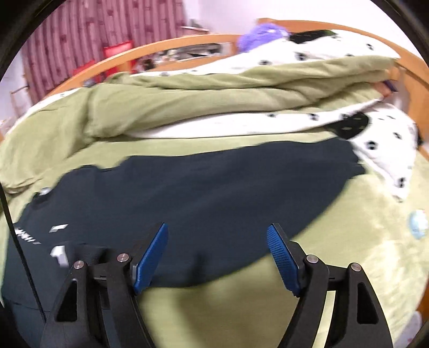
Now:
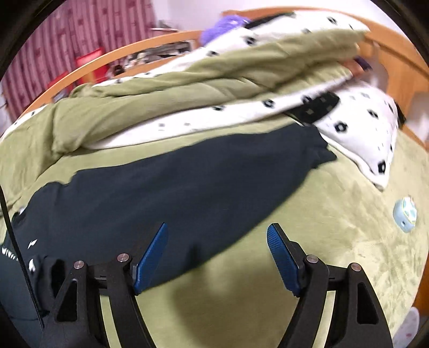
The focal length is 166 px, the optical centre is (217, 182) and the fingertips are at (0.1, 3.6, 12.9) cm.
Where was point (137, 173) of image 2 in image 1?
[194, 166]
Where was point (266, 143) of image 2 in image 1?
[313, 152]
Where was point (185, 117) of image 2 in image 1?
[240, 119]
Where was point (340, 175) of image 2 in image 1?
[369, 187]
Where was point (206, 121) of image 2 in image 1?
[261, 126]
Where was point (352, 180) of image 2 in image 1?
[378, 192]
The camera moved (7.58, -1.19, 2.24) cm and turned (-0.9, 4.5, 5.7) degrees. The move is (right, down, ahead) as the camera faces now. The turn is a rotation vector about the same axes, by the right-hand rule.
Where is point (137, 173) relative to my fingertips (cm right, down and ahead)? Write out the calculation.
Same point in image 1: (194, 166)
Lens distortion: too large to triangulate
Depth ~ 24.5 cm
Right of the camera ~ -12.9 cm
Down from the camera ~ -1.5 cm
From the fingertips = (right, down, depth) - fingertips = (-12.9, -1.5, 24.5) - (0.1, 3.6, 12.9) = (-13.0, -5.1, 11.6) cm
If I closed now, would that point be between the fingertips? no
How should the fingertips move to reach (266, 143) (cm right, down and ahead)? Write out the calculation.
Same point in image 1: (313, 152)
Lens distortion: too large to triangulate
Depth ~ 25.0 cm
Right of the camera ~ 7.7 cm
Down from the camera ~ -6.2 cm
From the fingertips = (right, down, depth) - fingertips = (7.7, -6.2, 25.0) - (0.1, 3.6, 12.9) = (7.6, -9.8, 12.1) cm
If I closed now, would that point be between the fingertips? no
